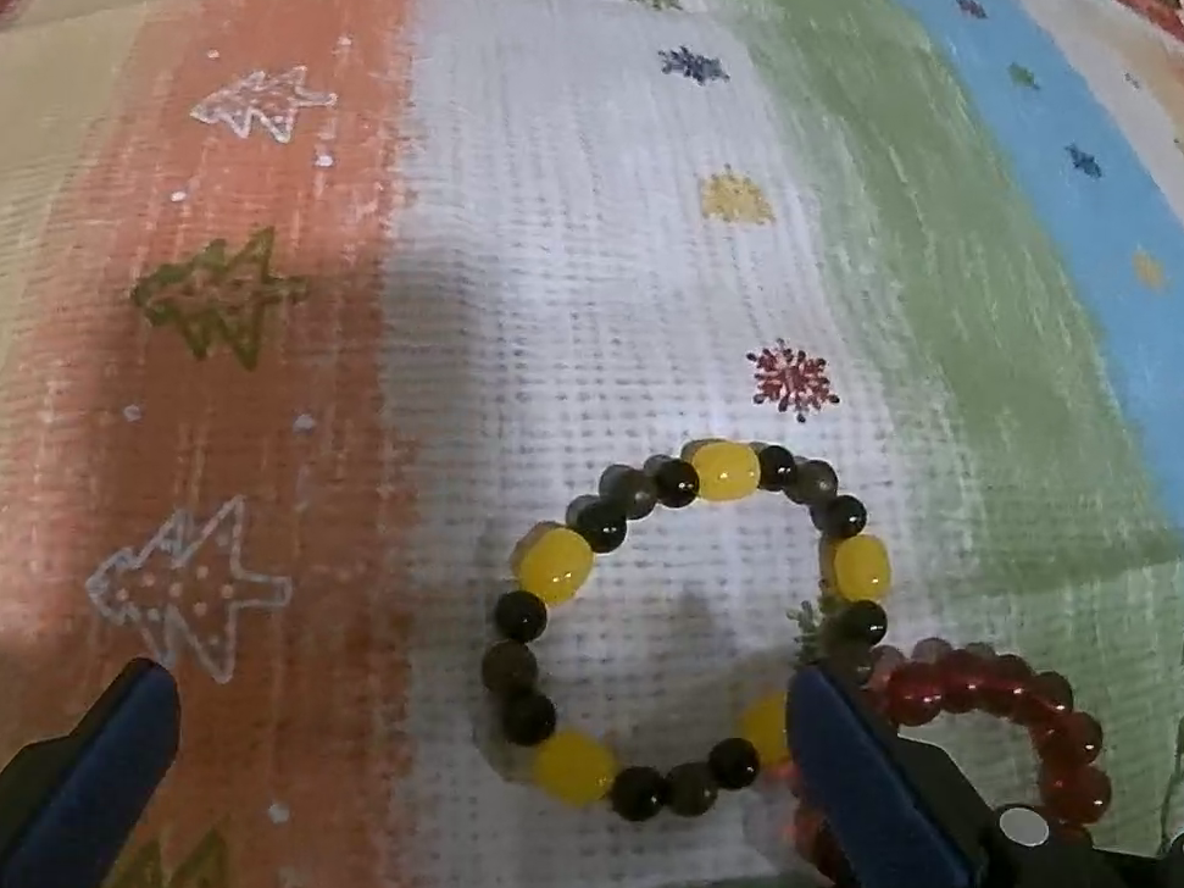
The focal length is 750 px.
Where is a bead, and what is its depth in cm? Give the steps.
Pixel: (552, 566)
Edge pixels: (533, 592), (576, 533)
Size in the image = √((576 − 533)² + (592 − 533)²) = 73 px
Actual size ≈ 1.4 cm
Distance from the camera = focal length × actual size / size in the image = 750 × 1.4 / 73 = 14.4 cm
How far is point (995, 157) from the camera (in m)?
0.215
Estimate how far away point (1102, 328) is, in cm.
18.3
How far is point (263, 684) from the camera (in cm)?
12.9
